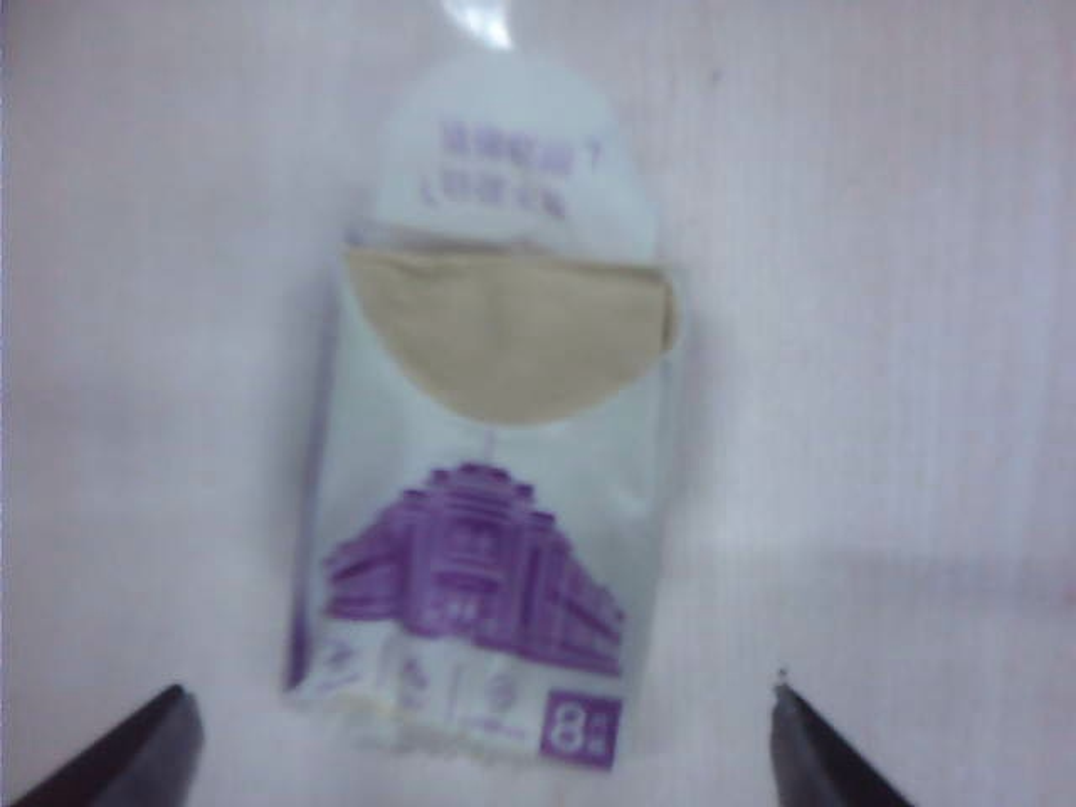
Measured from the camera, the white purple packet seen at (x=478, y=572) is 10.8 centimeters away.
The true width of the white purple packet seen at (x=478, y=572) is 5.1 centimeters.
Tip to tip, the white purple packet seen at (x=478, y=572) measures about 11.4 centimeters.
